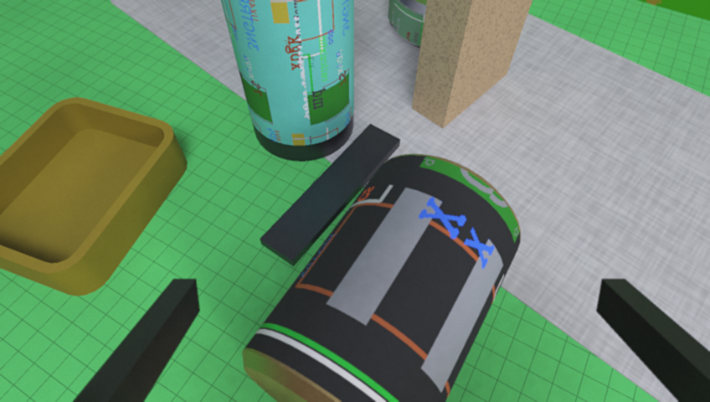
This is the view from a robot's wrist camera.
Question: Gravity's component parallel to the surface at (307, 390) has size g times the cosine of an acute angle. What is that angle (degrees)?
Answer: 45 deg.

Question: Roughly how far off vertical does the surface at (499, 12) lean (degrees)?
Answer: 0 deg.

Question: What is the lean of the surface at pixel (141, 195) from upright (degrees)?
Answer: 0 deg.

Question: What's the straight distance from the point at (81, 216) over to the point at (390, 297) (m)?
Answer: 0.19 metres.

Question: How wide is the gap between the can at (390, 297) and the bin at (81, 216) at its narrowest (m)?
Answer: 0.10 metres.

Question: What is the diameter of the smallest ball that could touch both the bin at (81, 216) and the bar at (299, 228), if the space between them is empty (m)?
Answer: 0.07 metres.

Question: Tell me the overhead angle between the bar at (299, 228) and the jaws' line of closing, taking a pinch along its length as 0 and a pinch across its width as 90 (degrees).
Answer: 54 deg.

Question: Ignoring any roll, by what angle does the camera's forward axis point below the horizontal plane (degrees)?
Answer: 56 deg.

